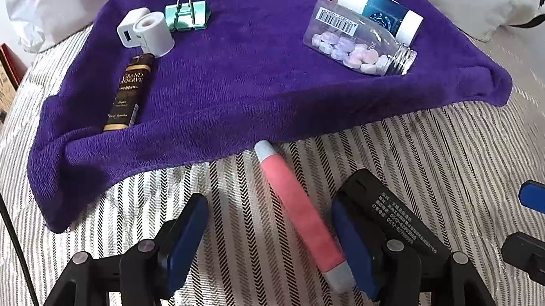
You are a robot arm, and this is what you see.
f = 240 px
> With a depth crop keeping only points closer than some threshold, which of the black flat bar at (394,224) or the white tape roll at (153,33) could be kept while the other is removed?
The black flat bar
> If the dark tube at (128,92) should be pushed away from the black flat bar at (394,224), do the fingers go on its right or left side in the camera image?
Right
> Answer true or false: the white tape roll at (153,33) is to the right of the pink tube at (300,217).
False
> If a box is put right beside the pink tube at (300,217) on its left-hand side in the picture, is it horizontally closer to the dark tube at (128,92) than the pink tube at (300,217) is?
Yes
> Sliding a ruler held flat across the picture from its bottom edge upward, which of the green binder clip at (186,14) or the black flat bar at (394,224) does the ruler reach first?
The black flat bar
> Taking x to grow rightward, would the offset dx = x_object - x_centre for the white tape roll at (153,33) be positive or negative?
Negative
